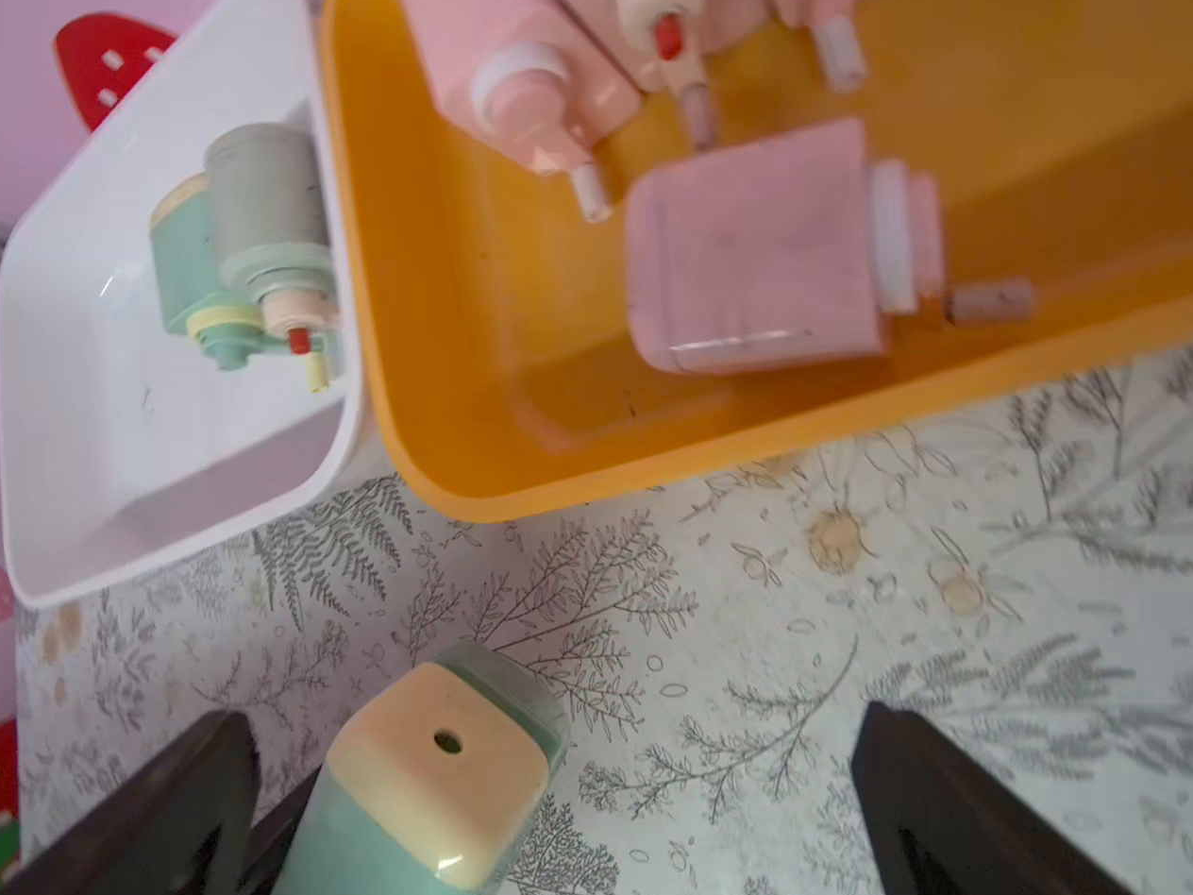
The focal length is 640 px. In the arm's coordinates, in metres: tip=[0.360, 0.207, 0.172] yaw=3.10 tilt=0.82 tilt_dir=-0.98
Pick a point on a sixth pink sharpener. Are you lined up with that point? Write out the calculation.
Sixth pink sharpener: pixel (780, 235)
Spot straight below the gripper: (791, 613)
Error right in the image ≈ 0.022 m
Error up in the image ≈ 0.096 m
Image right, in the arm's axes = (cos(yaw), sin(yaw)) = (cos(3.10), sin(3.10)) = (-0.999, 0.042)
Image up, in the arm's axes = (-sin(yaw), cos(yaw)) = (-0.042, -0.999)
Move = error right · image right + error up · image up = 0.022 · (-0.999, 0.042) + 0.096 · (-0.042, -0.999) = (-0.026, -0.095) m
New position = tip + move = (0.360, 0.207) + (-0.026, -0.095) = (0.334, 0.112) m
Distance to move = √((-0.026)² + (-0.095)²) = 0.098 m
Lined up (within 0.02 m)? 0.098 ≥ 0.02, so no
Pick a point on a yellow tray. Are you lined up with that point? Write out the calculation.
Yellow tray: pixel (1188, 129)
Spot straight below the gripper: (791, 613)
Error right in the image ≈ 0.117 m
Error up in the image ≈ 0.132 m
Image right, in the arm's axes = (cos(yaw), sin(yaw)) = (cos(3.10), sin(3.10)) = (-0.999, 0.042)
Image up, in the arm's axes = (-sin(yaw), cos(yaw)) = (-0.042, -0.999)
Move = error right · image right + error up · image up = 0.117 · (-0.999, 0.042) + 0.132 · (-0.042, -0.999) = (-0.122, -0.127) m
New position = tip + move = (0.360, 0.207) + (-0.122, -0.127) = (0.238, 0.080) m
Distance to move = √((-0.122)² + (-0.127)²) = 0.176 m
Lined up (within 0.02 m)? 0.176 ≥ 0.02, so no
